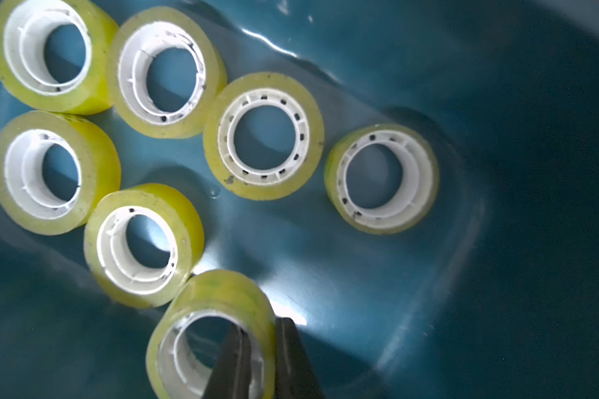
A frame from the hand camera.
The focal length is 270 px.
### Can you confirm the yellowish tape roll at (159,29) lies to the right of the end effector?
no

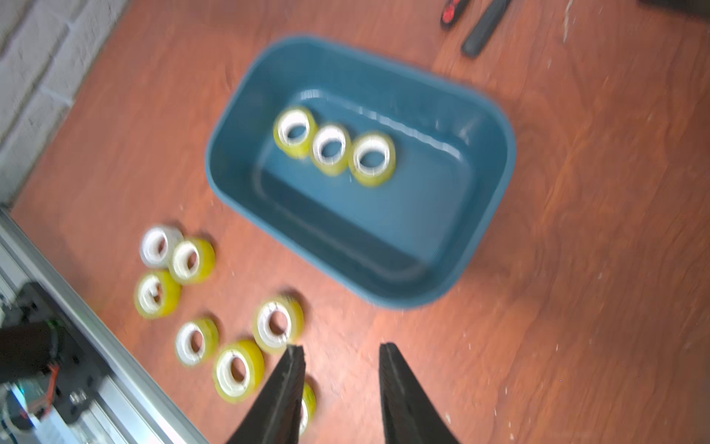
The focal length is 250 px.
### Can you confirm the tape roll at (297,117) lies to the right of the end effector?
no

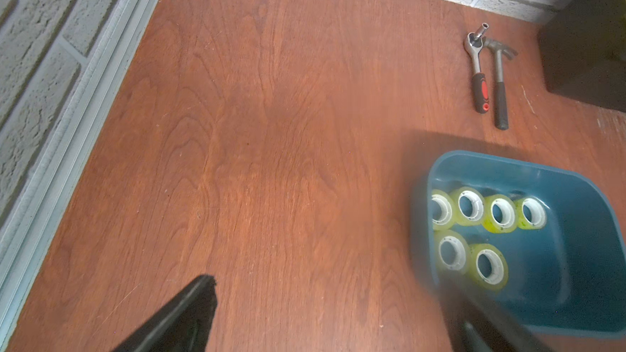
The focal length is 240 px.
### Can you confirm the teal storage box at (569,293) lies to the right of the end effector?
yes

